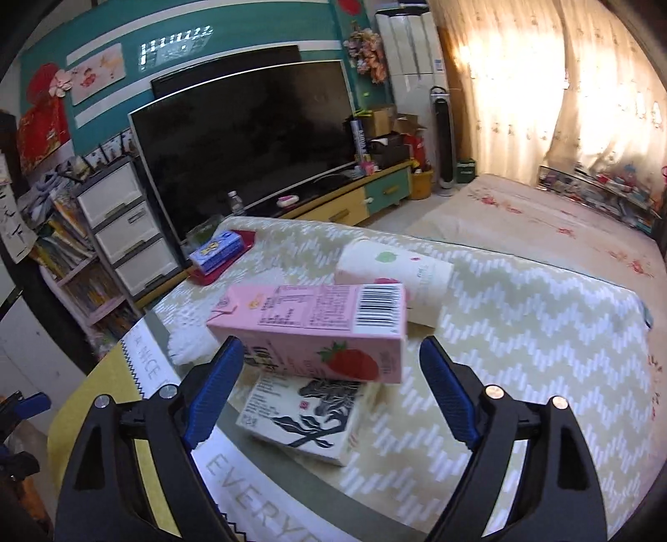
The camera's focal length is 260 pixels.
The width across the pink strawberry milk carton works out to 6 cm.
